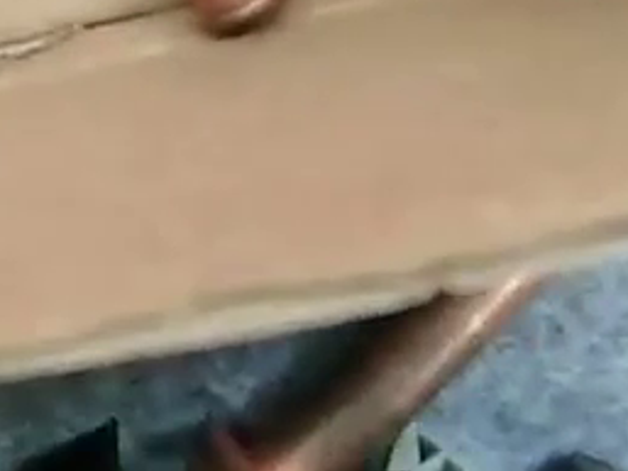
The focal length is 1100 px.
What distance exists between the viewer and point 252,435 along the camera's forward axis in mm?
110

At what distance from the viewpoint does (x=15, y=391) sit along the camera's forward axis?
11.1 centimetres

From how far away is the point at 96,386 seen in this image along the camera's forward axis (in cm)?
11.2

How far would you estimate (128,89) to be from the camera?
0.288 ft

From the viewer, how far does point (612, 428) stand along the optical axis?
0.121 meters

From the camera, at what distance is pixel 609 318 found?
11.7 cm

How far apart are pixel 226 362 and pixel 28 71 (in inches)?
1.43

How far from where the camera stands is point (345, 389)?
109 mm

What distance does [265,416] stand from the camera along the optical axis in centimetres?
11.3

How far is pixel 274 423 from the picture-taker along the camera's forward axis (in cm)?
11.1

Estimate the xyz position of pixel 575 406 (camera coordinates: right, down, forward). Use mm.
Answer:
(27, 18, 120)

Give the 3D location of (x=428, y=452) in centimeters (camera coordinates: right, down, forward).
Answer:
(1.2, 2.3, 11.6)

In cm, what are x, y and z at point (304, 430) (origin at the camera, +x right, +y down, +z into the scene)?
(-0.1, 1.9, 10.8)

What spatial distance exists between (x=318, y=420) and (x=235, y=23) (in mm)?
40
